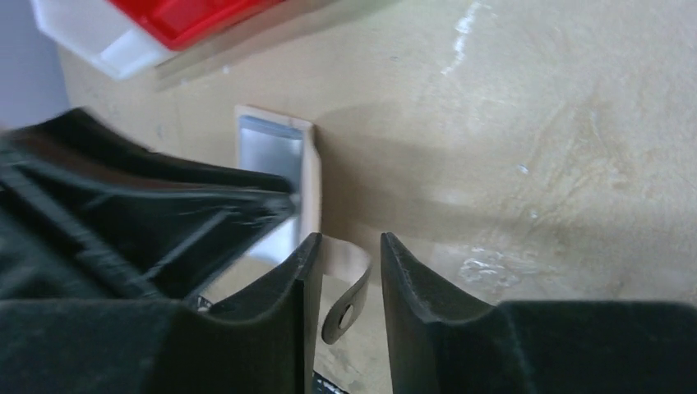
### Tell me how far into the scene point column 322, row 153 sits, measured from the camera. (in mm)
It's roughly 220 millimetres from the lens.

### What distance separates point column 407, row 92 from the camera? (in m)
Approximately 0.173 metres.

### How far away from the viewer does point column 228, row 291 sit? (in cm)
35.0 centimetres, roughly.

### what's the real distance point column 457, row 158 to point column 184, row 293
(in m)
Roughly 0.149 metres.

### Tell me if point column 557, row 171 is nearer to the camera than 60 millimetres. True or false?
False

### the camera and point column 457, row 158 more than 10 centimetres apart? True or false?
True

